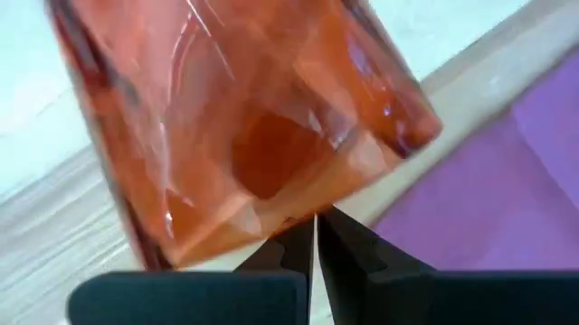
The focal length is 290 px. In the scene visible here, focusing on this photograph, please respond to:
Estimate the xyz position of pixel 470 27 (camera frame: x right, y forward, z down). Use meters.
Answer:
(0.081, 0.131, -0.062)

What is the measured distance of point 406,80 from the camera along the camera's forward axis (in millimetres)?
132

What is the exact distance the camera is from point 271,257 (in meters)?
0.064

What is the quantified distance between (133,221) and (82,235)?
2.4cm

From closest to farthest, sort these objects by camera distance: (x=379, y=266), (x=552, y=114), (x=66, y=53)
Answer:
(x=379, y=266), (x=66, y=53), (x=552, y=114)

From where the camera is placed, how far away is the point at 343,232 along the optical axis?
78 millimetres

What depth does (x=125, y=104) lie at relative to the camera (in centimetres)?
12.5

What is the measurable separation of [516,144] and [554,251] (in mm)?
61

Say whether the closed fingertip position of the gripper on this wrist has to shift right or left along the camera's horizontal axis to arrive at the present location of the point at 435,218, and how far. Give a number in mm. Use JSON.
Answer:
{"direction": "right", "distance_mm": 60}

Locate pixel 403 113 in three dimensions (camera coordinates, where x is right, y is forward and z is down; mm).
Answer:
(51, 134, -24)

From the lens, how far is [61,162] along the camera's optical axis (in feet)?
0.412

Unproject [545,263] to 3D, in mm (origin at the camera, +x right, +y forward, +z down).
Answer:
(131, 150, 51)

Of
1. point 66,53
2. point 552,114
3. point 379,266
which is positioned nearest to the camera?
point 379,266

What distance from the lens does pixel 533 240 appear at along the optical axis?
148 mm

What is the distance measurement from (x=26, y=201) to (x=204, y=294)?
5.56 inches

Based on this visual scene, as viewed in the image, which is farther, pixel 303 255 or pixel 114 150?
pixel 114 150

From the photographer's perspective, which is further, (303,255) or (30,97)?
(30,97)

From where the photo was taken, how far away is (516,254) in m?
0.149

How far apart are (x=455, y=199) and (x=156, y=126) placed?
0.143m

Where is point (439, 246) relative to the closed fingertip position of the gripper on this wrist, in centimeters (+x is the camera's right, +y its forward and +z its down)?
(6.3, 3.6, 2.2)

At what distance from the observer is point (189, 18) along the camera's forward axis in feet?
0.391

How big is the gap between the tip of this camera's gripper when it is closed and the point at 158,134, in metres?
0.077

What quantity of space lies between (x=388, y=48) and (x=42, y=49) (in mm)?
145

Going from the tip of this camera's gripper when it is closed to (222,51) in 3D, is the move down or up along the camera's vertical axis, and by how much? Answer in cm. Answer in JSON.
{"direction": "up", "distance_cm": 6.6}

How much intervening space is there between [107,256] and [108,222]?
1.6 centimetres

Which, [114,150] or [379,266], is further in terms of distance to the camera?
[114,150]

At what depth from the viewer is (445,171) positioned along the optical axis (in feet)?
0.459
